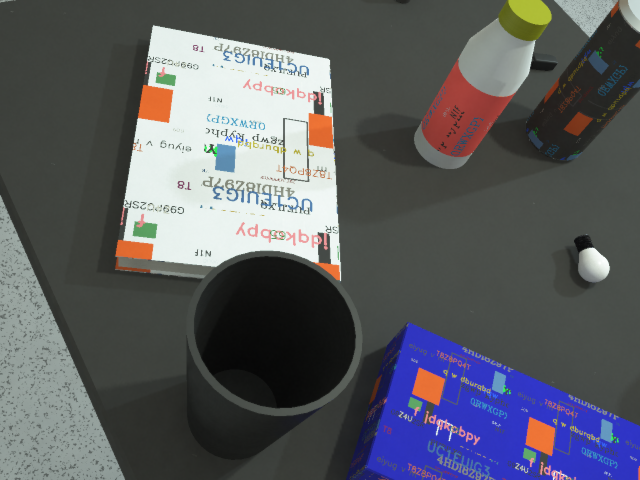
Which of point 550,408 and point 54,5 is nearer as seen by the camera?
point 550,408

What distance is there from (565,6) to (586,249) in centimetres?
168.3

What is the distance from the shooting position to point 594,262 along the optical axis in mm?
471

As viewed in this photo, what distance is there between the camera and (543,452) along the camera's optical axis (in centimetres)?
36.1

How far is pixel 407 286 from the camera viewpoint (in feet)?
1.446

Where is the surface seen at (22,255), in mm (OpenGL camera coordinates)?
(-487, -25, -1072)

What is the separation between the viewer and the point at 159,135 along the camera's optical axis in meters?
0.432

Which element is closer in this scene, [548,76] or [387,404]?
[387,404]

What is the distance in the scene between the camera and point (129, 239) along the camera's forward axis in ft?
1.265

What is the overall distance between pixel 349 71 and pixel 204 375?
0.350 metres

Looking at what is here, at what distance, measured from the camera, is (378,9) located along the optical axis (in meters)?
0.594

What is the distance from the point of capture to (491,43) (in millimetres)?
425

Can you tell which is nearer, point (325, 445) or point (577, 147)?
point (325, 445)

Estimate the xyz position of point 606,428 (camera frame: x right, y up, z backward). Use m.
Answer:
(0.166, -0.109, -0.380)

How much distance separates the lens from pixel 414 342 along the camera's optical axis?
1.235 ft

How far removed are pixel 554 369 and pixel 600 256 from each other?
3.76 inches

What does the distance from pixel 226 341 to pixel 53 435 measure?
72.2 centimetres
